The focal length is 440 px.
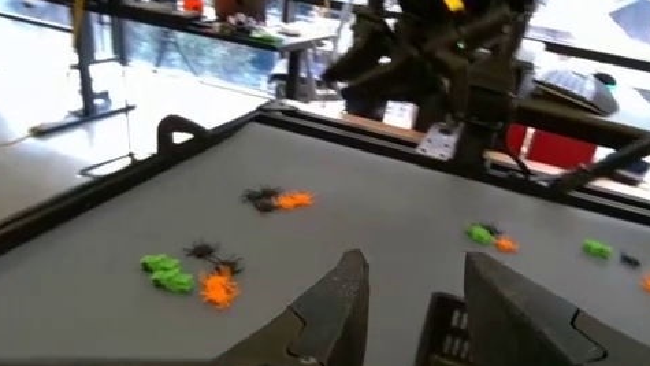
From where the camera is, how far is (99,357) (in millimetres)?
313

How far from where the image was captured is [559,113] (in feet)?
3.149

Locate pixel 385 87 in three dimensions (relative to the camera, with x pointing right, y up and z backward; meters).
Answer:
(0.058, 0.091, -0.422)

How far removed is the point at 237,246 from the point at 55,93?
10.819 ft

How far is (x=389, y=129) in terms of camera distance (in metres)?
0.791

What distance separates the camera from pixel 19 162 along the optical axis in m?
2.302

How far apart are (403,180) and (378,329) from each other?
0.315 metres

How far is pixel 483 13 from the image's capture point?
17.46 inches

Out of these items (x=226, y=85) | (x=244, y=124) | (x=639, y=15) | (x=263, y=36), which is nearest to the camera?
(x=244, y=124)

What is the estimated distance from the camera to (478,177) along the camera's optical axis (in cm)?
67.6

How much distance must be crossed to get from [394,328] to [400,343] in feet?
0.058

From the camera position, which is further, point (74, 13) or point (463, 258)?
point (74, 13)

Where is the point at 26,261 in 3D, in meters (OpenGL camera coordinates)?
(-0.251, -0.067, -0.393)

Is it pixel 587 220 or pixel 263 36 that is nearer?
pixel 587 220

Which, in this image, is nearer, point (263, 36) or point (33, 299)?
point (33, 299)

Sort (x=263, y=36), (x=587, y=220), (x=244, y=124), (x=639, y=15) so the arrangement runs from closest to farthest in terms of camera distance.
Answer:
(x=587, y=220) → (x=244, y=124) → (x=263, y=36) → (x=639, y=15)

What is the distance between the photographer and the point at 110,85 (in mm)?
3205

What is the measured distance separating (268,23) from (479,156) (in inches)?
78.12

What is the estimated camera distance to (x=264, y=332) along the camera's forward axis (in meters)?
0.067

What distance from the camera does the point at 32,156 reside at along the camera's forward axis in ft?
7.747

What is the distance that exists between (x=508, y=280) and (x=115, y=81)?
3.563m

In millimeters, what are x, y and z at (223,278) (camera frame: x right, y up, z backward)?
(-88, -85, -399)

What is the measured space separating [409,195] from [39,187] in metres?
2.067
